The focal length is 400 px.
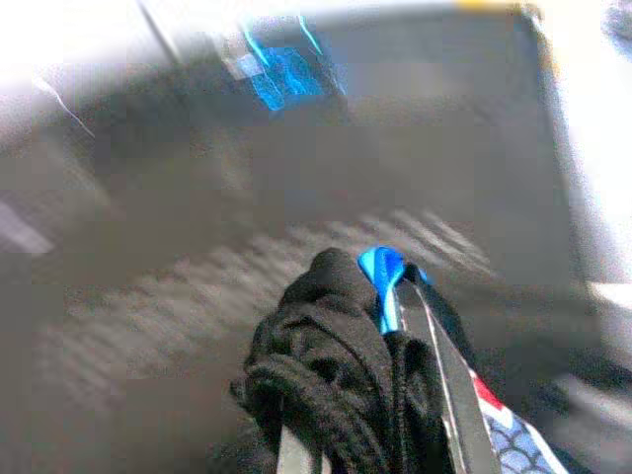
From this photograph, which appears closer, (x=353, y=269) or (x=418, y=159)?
(x=353, y=269)

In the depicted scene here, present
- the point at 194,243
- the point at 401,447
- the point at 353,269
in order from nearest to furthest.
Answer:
the point at 401,447
the point at 353,269
the point at 194,243

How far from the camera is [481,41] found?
8.27 inches

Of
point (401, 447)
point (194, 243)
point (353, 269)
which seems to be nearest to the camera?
point (401, 447)

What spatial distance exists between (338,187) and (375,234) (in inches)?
1.36

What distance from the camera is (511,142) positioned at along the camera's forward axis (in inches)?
8.85

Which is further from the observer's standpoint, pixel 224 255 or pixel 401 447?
pixel 224 255

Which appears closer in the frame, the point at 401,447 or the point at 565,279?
the point at 401,447

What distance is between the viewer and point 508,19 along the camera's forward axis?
0.691ft

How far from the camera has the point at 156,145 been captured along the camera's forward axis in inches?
8.08

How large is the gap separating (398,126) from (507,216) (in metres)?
0.09

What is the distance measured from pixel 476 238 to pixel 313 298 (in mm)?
182

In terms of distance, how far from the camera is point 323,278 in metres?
0.09

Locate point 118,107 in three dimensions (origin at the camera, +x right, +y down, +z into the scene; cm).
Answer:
(-10.1, -6.5, 20.1)

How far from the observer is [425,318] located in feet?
0.25

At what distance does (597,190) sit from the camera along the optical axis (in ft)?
0.78

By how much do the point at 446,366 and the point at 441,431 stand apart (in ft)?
0.04

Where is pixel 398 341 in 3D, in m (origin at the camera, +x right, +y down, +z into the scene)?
(0.014, 0.018, 0.070)

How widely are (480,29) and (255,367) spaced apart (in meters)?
0.21

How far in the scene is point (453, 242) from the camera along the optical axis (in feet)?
0.78

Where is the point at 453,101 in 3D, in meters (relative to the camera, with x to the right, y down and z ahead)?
(0.072, -0.073, 0.215)

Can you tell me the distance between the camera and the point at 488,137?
222 mm
